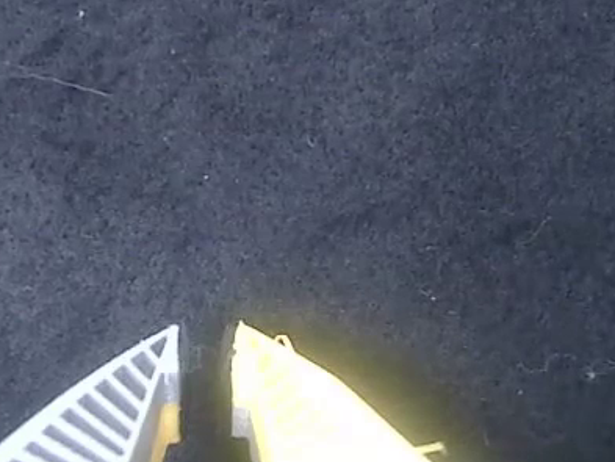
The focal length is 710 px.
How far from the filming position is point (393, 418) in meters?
0.137

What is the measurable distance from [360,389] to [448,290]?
0.083ft

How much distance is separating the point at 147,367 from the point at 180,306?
0.024 metres

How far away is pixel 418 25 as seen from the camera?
14.5 cm

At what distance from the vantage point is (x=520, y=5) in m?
0.144

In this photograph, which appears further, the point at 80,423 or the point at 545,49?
the point at 545,49

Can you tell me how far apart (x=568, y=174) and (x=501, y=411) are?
4.6 centimetres

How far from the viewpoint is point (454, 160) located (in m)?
0.141

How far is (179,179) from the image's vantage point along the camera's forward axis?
0.465 ft

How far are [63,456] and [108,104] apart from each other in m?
0.076

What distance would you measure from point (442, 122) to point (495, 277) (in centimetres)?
3.2

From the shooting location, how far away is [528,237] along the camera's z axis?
0.138m

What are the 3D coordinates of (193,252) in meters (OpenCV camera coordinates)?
(-0.023, 0.004, 0.140)

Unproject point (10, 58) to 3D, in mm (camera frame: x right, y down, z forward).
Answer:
(-62, -36, 146)

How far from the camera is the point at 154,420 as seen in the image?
0.361ft

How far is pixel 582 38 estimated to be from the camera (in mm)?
142

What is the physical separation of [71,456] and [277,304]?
5.5 cm

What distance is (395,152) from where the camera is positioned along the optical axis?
14.2cm

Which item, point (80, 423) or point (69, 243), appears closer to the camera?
point (80, 423)

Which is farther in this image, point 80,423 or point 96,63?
point 96,63

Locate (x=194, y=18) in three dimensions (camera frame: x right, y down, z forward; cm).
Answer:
(-2.3, -4.4, 14.7)
